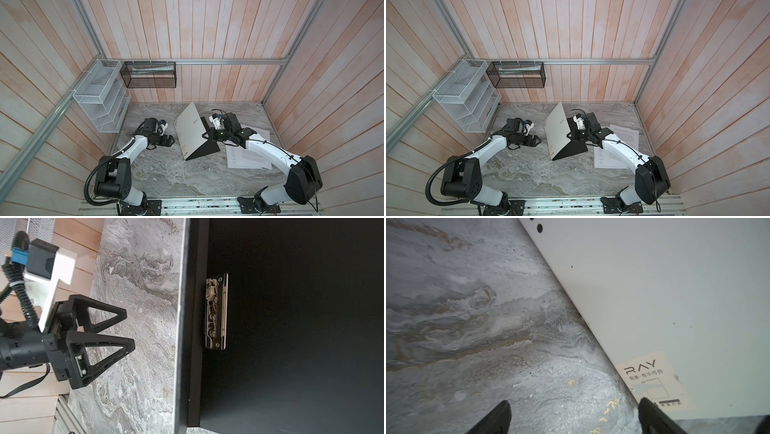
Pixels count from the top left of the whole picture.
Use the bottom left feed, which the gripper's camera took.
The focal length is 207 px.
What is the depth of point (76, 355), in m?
0.23
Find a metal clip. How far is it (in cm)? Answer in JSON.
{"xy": [216, 310], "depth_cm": 28.5}
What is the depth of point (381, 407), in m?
0.17
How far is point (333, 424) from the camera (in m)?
0.19
